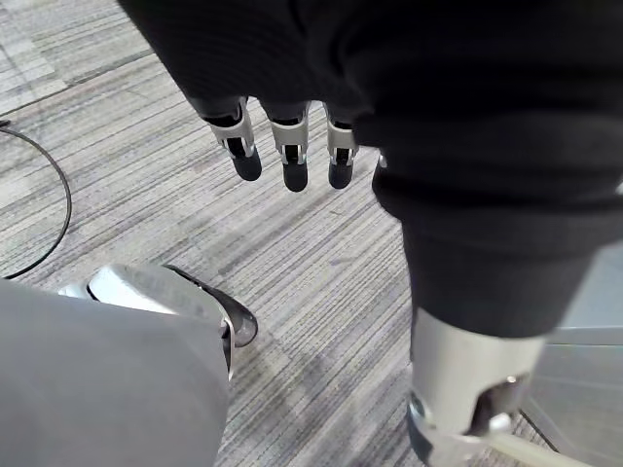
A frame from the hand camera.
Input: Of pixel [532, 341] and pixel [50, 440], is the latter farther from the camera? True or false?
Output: True
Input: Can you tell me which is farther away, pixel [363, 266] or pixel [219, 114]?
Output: Pixel [363, 266]
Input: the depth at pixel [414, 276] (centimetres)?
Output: About 7.0 cm
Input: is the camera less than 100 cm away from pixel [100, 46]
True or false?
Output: True
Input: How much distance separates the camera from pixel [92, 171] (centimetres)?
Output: About 49.6 cm
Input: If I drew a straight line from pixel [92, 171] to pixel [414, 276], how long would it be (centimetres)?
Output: About 60.2 cm
